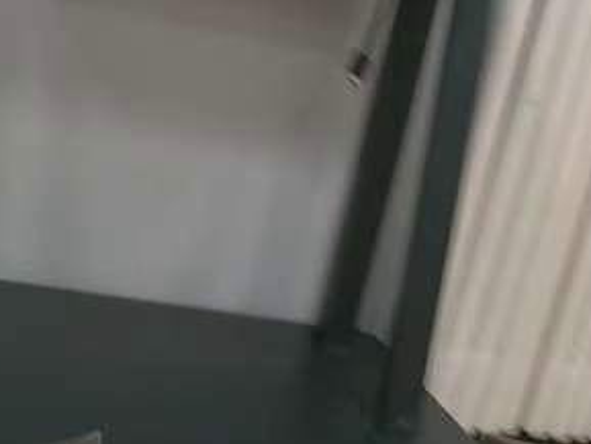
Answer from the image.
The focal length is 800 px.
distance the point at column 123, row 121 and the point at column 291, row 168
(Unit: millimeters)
I get 215 mm.
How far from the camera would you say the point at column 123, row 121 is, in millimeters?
Somewhere near 950 mm.
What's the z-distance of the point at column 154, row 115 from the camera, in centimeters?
About 95.7 cm from the camera.
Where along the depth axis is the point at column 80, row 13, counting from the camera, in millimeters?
That's 911 mm.
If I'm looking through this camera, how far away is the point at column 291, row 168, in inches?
The point at column 291, row 168 sits about 39.8 in away.
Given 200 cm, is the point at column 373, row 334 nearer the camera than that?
Yes
